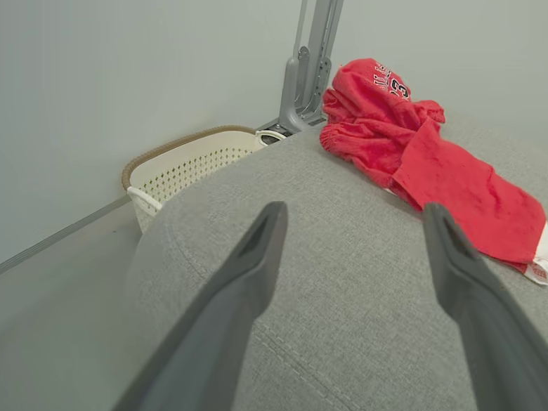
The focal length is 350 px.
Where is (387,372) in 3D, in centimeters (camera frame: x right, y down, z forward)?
(6.7, 9.9, 19.6)

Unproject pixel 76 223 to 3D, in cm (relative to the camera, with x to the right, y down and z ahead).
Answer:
(-32.1, 2.9, 63.5)

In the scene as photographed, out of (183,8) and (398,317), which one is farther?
(183,8)

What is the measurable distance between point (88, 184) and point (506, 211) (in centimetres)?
60.8

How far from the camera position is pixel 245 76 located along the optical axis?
0.769 meters

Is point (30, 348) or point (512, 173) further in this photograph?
point (30, 348)

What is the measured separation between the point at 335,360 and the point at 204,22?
603 mm

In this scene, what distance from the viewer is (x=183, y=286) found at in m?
0.255

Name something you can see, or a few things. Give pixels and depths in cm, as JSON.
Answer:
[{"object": "garment", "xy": [447, 178], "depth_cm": 27.3}]

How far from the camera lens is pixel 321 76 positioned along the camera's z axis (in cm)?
96.6

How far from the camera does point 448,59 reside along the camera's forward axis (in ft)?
2.423

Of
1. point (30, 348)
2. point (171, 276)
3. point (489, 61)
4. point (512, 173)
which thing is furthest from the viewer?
point (489, 61)

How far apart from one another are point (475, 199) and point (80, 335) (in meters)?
0.547

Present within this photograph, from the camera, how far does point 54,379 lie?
486mm

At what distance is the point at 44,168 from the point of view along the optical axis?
21.39 inches

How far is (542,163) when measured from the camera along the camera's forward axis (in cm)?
37.6

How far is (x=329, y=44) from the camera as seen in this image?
3.001ft

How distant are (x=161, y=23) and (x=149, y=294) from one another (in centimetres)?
45.3
